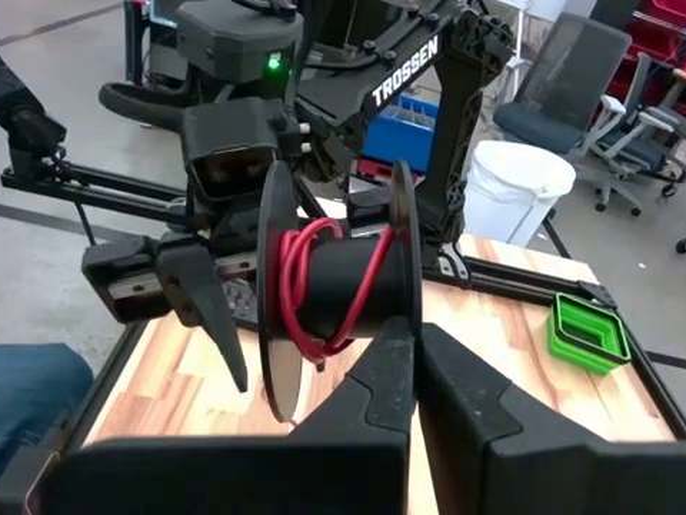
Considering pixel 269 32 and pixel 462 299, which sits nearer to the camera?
pixel 269 32

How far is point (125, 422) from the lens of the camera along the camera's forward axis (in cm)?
46.2

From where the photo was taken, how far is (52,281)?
1.61m

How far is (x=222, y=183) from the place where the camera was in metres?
0.25

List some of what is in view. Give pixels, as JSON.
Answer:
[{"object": "black spool", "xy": [339, 286]}]

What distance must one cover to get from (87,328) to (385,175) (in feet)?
4.69

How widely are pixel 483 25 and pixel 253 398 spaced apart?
0.47m

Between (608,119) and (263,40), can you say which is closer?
(263,40)

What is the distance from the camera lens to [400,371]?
7.7cm

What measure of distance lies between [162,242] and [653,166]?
377.6 cm

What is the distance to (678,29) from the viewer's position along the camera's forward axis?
372.9 cm

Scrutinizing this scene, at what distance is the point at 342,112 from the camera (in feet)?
1.25

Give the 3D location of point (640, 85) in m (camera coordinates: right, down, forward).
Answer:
(2.060, -1.190, 3.054)

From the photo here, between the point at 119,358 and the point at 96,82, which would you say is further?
the point at 96,82

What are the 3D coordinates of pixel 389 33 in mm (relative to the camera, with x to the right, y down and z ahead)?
(44, -210, 433)

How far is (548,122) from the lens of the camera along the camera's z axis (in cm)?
276.2

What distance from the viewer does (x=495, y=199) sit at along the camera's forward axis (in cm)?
183.2

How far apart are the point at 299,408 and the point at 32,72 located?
121.72 inches
